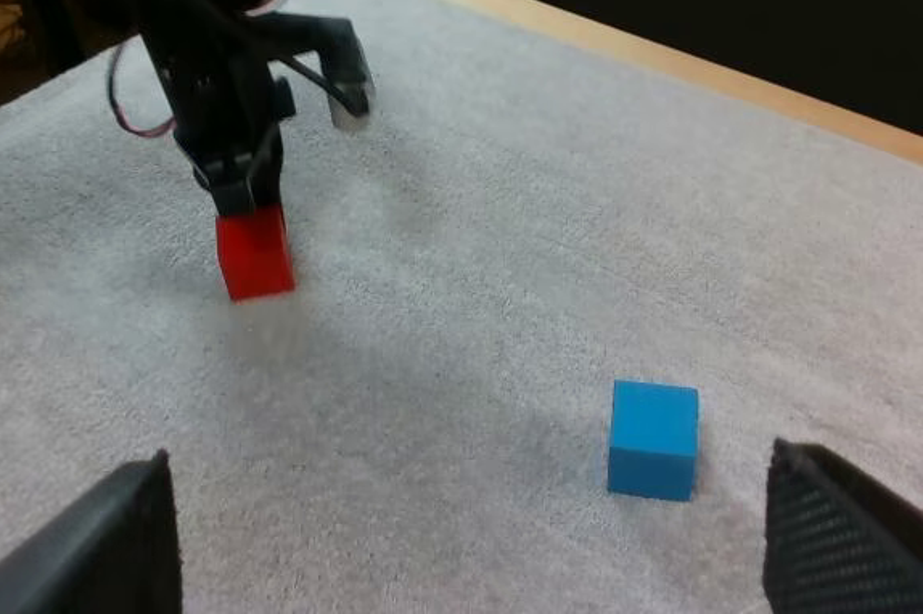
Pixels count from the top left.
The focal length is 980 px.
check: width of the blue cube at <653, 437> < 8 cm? yes
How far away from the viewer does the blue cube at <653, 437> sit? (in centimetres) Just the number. 46.1
